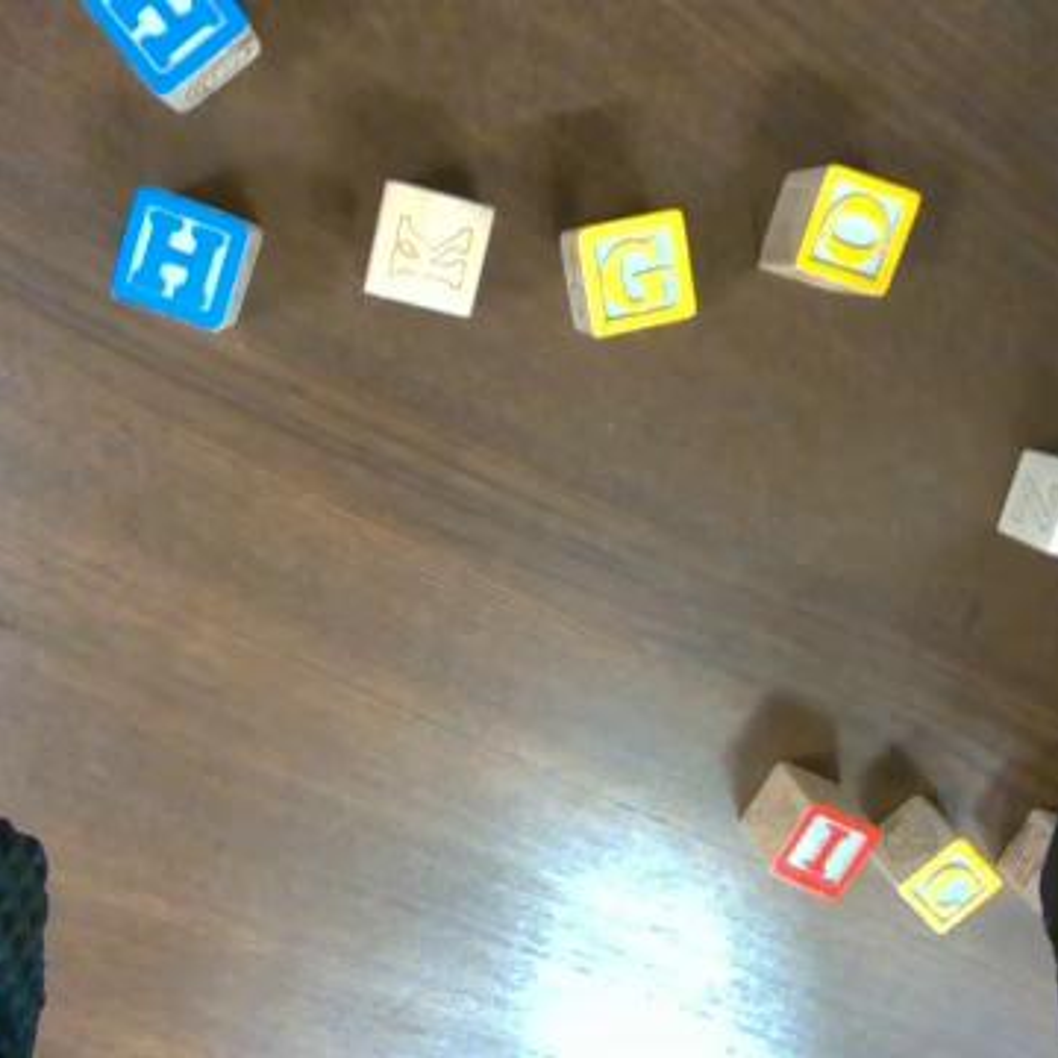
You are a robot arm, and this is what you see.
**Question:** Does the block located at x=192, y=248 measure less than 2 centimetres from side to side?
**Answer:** no

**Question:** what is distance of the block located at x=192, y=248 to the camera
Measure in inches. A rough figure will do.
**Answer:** 10 inches

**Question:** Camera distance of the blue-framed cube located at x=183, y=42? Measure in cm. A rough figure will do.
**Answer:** 24 centimetres

